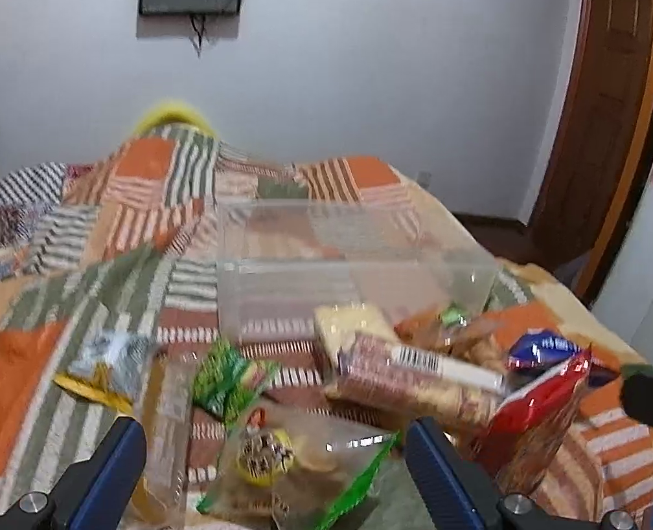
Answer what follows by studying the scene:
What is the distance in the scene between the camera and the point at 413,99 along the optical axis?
5.911 ft

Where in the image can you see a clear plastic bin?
(342,267)

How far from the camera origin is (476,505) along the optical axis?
2.58 inches

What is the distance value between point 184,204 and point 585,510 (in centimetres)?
70.0

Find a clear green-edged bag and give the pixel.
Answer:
[309,481]

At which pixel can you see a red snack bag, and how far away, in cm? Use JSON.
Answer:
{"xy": [536, 417], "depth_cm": 14.8}

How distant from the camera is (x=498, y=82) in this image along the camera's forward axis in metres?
1.869

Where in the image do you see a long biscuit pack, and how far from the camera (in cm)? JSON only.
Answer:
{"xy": [412, 377], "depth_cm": 22.1}

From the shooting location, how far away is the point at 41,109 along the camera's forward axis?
4.098ft

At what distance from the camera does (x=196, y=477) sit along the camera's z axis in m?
0.205

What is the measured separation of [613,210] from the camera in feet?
3.794

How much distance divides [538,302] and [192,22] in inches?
61.02

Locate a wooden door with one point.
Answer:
(606, 91)

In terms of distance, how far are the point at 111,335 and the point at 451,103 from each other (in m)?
2.003

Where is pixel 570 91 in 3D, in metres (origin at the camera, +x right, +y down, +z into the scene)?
(1.456, -1.063, 1.875)

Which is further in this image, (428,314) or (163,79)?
(163,79)

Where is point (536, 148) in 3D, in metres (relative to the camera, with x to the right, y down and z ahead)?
(1.318, -0.758, 2.183)

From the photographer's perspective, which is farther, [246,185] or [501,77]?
[501,77]

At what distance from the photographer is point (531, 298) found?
0.433 meters

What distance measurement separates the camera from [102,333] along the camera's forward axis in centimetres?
27.1

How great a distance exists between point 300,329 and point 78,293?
23.9cm

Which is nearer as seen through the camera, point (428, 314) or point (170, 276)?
point (428, 314)
